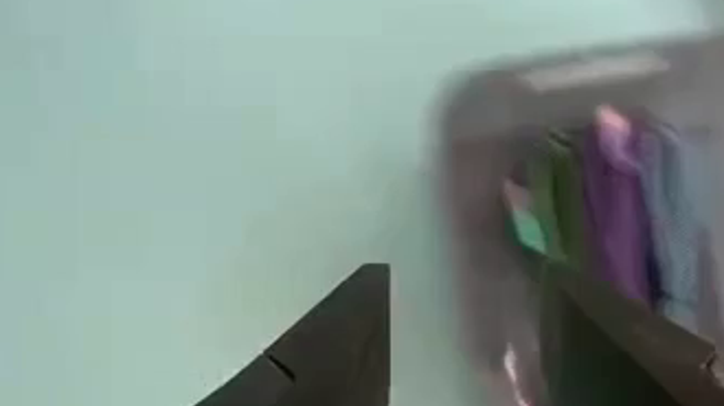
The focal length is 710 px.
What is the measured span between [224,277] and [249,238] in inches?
0.79

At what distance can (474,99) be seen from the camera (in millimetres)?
323

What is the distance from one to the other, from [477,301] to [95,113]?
189 mm

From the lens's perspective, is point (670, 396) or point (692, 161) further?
point (692, 161)

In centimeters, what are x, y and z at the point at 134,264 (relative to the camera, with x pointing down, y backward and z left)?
(2.6, -31.6, 9.8)

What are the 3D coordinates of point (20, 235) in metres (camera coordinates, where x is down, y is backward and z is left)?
(0.014, -0.317, 0.147)

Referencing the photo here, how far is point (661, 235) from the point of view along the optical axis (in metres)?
0.30

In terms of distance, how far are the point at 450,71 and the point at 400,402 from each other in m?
0.15

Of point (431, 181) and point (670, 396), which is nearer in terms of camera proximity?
point (670, 396)

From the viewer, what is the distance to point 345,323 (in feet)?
0.27

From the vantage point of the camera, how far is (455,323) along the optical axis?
12.35 inches

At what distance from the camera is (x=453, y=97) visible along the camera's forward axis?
32.4cm

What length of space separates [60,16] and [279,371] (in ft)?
0.99

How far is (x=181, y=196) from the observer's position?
31.9 cm

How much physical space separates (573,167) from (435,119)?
0.07 meters

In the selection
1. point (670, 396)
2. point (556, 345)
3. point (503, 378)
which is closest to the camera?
point (670, 396)

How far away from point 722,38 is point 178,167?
9.01 inches

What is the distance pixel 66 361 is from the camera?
12.30 inches

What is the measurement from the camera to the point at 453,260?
316 millimetres

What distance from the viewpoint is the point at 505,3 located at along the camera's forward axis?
0.33 meters

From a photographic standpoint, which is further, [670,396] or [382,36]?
[382,36]

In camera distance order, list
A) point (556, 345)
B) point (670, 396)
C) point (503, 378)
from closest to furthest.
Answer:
point (670, 396)
point (556, 345)
point (503, 378)

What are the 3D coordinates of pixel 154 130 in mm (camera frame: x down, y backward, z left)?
(-32, -322, 91)
